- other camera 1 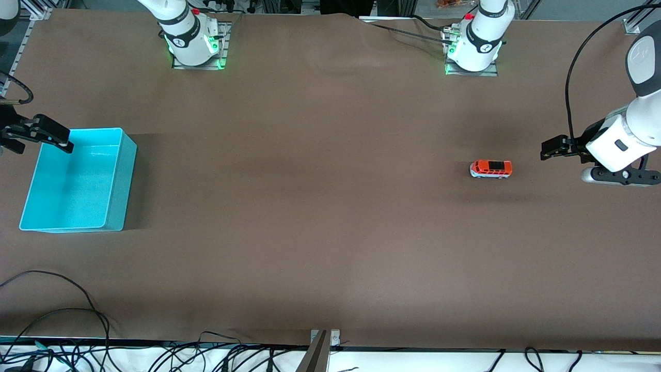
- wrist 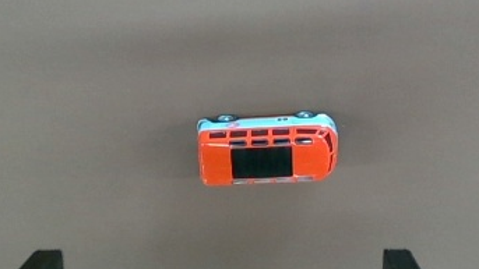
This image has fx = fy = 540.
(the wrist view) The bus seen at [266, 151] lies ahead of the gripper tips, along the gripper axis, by 28.1 centimeters.
